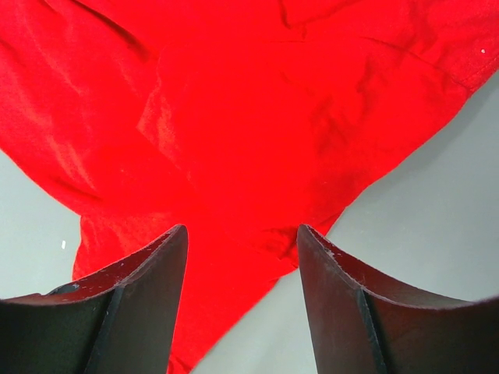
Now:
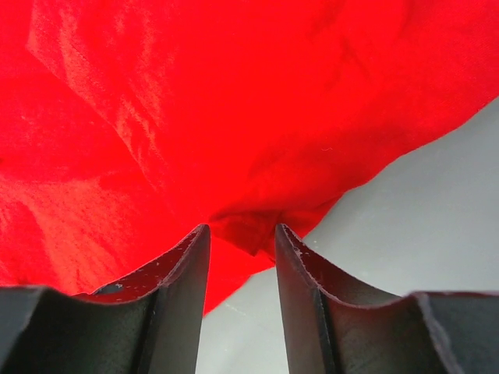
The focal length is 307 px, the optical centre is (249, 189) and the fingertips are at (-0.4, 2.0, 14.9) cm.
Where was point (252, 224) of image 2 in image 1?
[277, 237]
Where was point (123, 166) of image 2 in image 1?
[190, 201]
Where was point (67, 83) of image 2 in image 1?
[158, 148]
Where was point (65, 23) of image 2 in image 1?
[164, 114]
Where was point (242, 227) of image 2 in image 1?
[272, 240]
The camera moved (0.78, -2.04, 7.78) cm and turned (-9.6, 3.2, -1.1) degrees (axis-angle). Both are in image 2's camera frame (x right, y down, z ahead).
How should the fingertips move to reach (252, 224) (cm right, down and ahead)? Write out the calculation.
Same point in image 1: (277, 237)
Lens distortion: small
Corrected for the turn = (277, 237) rotated by (9.6, -3.2, 1.1) degrees = (259, 185)
Disparity in y = 185 - 224 = -39 px
Pixels from centre = 185 - 189 = -4 px
Depth = (focal length * move down - pixels from centre * move ahead) / disparity = (307 * (-2.04) - (-4) * 7.78) / (-39) = (-626.28 - (-31.12)) / (-39) = -595.16 / (-39) = 15.3 cm
Right of the camera = (x - centre x) * depth / focal length = (252 - 249) * 15.3 / 307 = 0.1 cm
Down from the camera = (y - centre y) * depth / focal length = (224 - 189) * 15.3 / 307 = 1.7 cm
Offset = (right, down, depth) - fingertips = (0.1, 1.7, 15.3) - (-0.4, 2.0, 14.9) = (0.5, -0.3, 0.4) cm
Between the fingers? yes
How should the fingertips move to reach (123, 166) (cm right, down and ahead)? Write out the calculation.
Same point in image 1: (190, 201)
Lens distortion: small
Corrected for the turn = (190, 201) rotated by (9.6, -3.2, 1.1) degrees = (172, 148)
Disparity in x = 172 - 123 = 49 px
Pixels from centre = 172 - 249 = -77 px
Depth = (focal length * move right - pixels from centre * move ahead) / disparity = (307 * 0.78 - (-77) * 7.78) / 49 = (239.46 - (-599.06)) / 49 = 838.52 / 49 = 17.1 cm
Right of the camera = (x - centre x) * depth / focal length = (123 - 249) * 17.1 / 307 = -7.0 cm
Down from the camera = (y - centre y) * depth / focal length = (166 - 189) * 17.1 / 307 = -1.3 cm
Offset = (right, down, depth) - fingertips = (-7.0, -1.3, 17.1) - (-0.4, 2.0, 14.9) = (-6.6, -3.3, 2.2) cm
Between the fingers? no
